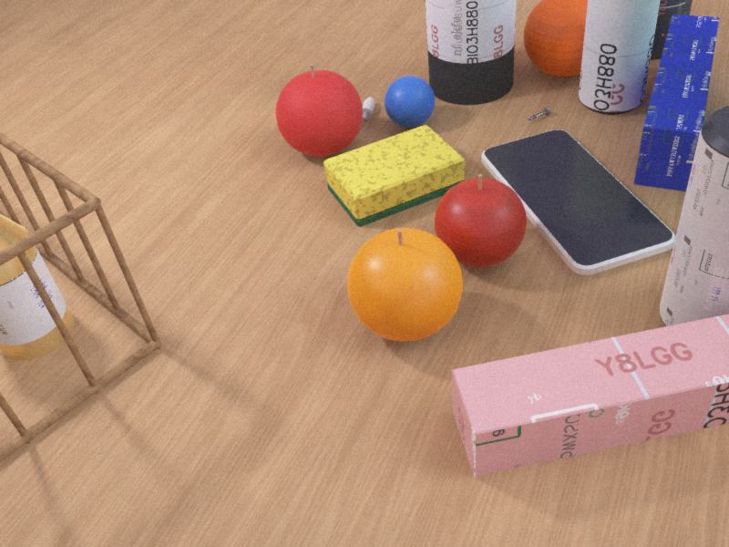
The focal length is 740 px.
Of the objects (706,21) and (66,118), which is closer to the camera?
(706,21)

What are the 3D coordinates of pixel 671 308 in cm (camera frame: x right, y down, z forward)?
(17.6, 2.0, 42.5)

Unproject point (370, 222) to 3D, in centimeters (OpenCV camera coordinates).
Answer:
(0.4, -3.7, 54.3)

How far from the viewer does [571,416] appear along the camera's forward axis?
36.0 cm

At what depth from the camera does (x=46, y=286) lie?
46.4cm

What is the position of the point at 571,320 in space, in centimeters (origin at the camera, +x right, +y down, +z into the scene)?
(12.7, 2.9, 45.4)

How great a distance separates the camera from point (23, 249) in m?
0.373

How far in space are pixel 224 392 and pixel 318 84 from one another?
0.260 meters

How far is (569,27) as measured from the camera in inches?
24.41

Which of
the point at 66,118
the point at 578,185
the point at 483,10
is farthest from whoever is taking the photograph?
the point at 66,118

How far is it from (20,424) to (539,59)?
49.7cm

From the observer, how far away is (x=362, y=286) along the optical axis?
1.389 ft

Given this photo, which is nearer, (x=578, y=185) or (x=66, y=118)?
(x=578, y=185)

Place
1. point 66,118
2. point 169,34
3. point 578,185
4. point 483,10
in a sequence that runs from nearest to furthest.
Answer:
point 578,185
point 483,10
point 66,118
point 169,34

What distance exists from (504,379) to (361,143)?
12.01 inches

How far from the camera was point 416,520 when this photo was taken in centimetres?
36.7

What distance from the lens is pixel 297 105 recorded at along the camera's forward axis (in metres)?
0.572

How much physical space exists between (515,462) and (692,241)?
0.486ft

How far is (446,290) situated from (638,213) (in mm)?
174

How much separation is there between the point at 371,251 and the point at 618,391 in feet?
0.506

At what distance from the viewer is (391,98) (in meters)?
0.611

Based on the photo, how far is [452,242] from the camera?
471 millimetres
